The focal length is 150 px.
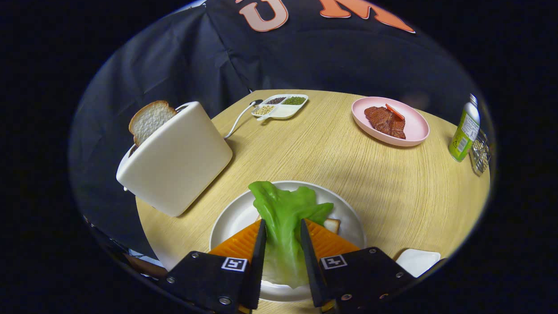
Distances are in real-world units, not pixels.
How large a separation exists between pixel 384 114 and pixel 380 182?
0.622 ft

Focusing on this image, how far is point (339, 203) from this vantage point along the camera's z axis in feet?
0.530

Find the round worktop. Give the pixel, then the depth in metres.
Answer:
(349, 173), 0.221 metres

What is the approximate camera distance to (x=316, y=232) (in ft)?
0.349

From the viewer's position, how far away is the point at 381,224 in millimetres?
144

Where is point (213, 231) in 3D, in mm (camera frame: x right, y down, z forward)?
(-88, 113, 158)

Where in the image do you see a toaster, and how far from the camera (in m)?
(176, 160), 0.201 m

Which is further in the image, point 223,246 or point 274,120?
point 274,120

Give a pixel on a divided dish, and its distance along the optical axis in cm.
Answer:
(281,106), 42.9 cm

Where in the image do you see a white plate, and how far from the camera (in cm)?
[230,218], 18.4 cm

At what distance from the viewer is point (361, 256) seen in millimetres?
55

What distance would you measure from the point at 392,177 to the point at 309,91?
479mm

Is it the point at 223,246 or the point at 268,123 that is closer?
the point at 223,246

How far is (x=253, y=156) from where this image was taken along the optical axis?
31.8 cm

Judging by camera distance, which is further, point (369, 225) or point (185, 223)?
point (185, 223)

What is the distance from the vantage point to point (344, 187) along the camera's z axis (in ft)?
0.677

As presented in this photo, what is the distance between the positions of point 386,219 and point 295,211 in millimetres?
137

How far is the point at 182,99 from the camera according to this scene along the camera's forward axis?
752mm

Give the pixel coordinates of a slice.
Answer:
(149,119)

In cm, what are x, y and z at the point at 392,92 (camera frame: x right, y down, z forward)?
(44.3, -29.8, 38.9)

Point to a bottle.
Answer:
[464, 131]

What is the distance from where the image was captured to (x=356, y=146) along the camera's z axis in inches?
10.08

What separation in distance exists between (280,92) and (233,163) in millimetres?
446
